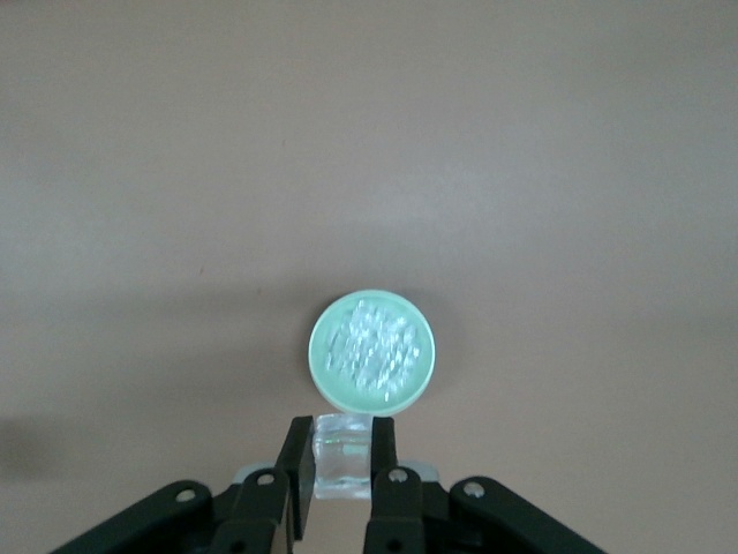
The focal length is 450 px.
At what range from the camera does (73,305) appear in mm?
521

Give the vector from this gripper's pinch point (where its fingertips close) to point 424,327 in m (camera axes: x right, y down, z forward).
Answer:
(0.068, -0.007, 0.320)

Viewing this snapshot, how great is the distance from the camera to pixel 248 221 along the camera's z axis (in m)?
0.515

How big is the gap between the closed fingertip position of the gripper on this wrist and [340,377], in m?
0.347

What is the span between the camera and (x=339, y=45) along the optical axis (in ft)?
1.644

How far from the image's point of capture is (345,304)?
19.67 inches

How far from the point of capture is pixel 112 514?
0.542 metres

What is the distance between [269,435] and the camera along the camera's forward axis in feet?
1.756

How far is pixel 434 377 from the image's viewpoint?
0.531 m

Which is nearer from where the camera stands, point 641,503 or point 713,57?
point 713,57

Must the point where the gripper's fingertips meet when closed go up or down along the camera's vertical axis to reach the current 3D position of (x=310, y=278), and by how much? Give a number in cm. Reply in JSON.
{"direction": "up", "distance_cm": 6.0}

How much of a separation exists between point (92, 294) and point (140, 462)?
0.688 ft

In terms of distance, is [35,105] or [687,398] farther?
[687,398]

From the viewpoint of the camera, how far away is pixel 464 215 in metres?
0.517

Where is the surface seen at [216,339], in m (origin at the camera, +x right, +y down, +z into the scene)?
(-0.183, 0.072, 0.526)

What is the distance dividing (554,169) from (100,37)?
53.7 centimetres

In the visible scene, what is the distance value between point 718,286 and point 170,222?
2.137 feet

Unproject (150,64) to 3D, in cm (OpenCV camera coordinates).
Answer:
(-25.1, -24.3, 50.1)

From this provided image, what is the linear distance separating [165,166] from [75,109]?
0.120 meters

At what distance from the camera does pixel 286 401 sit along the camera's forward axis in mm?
532

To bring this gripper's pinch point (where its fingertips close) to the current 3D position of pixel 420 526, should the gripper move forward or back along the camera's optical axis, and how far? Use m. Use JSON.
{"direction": "back", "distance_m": 0.072}

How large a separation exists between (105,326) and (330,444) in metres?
0.484

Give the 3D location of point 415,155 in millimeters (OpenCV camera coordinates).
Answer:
(50, -142, 511)

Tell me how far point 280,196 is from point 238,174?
0.180ft
